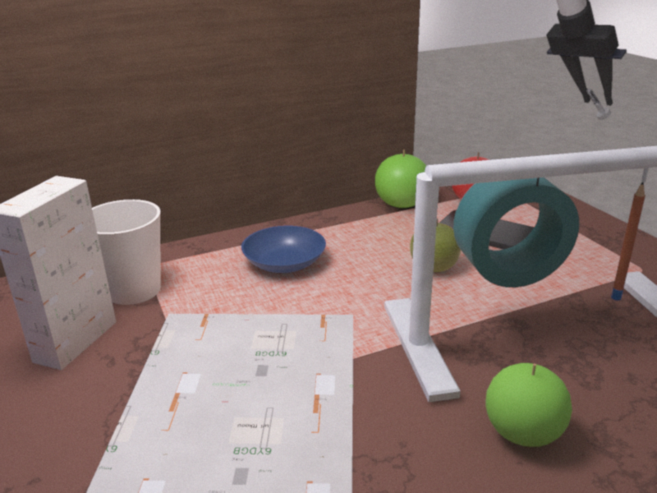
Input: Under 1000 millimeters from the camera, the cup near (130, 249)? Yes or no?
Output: yes
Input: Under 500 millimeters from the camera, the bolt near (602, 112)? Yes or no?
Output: no
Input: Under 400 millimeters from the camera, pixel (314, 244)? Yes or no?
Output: no
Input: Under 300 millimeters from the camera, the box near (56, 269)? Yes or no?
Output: no
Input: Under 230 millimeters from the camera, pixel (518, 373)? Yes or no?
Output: no
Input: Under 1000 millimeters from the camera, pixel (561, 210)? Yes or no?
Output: yes
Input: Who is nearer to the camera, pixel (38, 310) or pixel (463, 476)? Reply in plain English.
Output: Going with pixel (463, 476).
